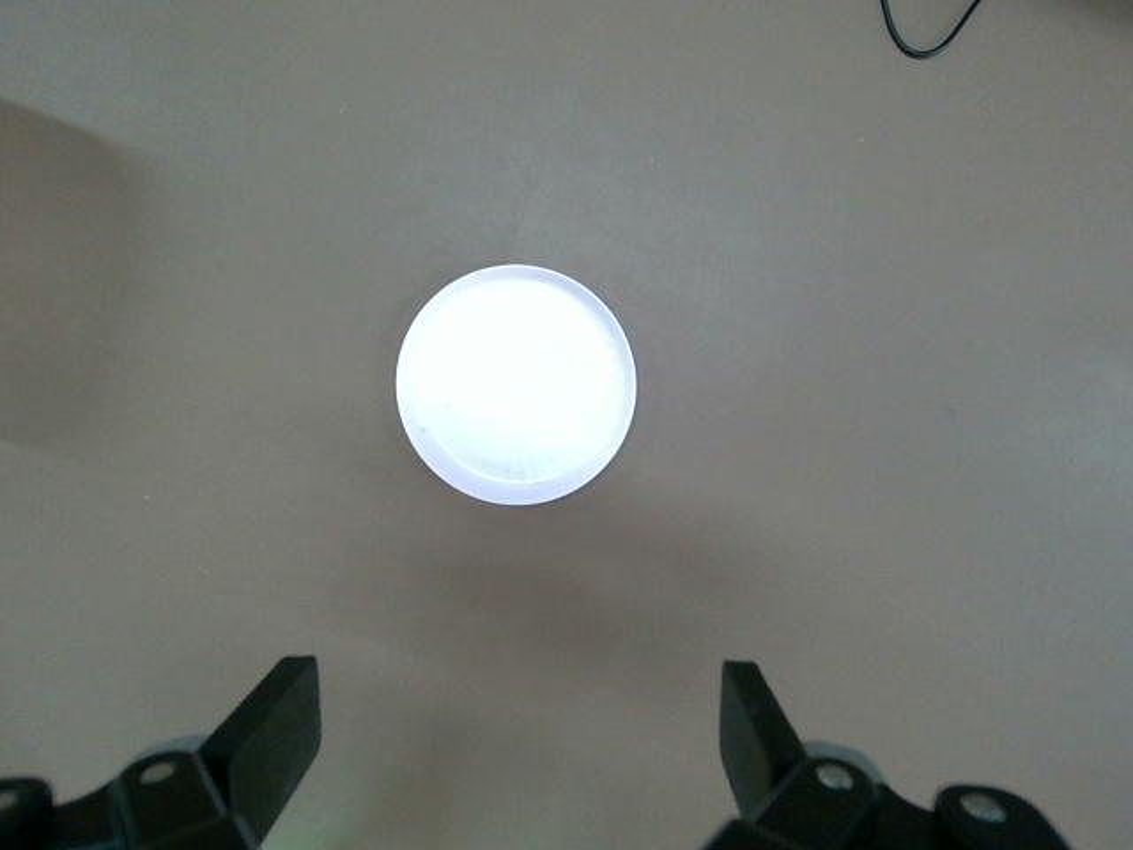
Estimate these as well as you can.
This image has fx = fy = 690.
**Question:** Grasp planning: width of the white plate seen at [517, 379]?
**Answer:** about 18.6 cm

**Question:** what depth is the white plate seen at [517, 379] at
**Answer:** about 54.3 cm

